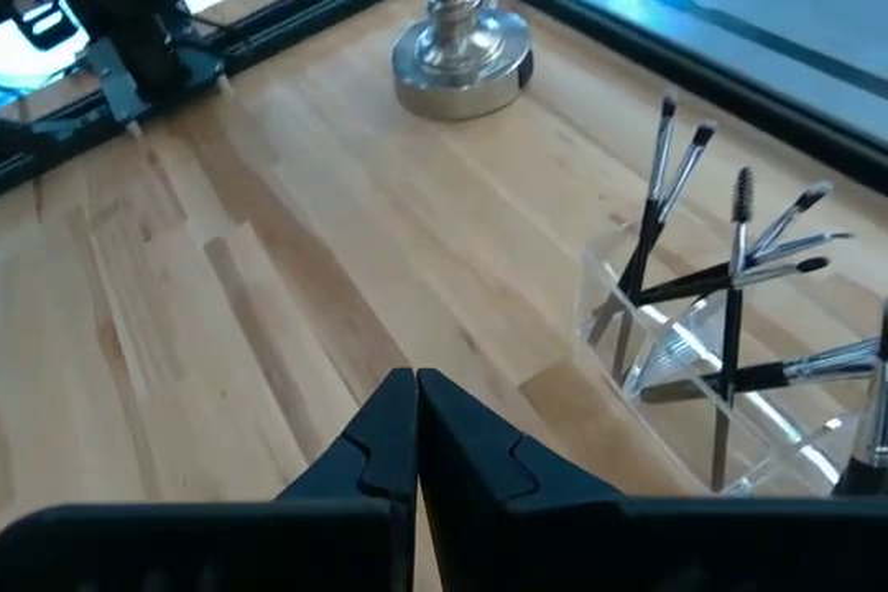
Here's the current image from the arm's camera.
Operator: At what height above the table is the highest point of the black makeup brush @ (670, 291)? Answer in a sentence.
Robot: Its top is 11.9cm up.
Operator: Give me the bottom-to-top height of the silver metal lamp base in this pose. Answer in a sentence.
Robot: It stands 4.8cm high.
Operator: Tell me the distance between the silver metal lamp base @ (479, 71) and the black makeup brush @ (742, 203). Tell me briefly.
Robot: Close to 27.4cm.
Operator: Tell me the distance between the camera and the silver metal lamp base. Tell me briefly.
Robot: About 45.1cm from the camera.
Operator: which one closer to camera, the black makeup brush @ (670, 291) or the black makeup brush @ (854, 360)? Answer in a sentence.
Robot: It looks like the black makeup brush @ (854, 360) is nearer.
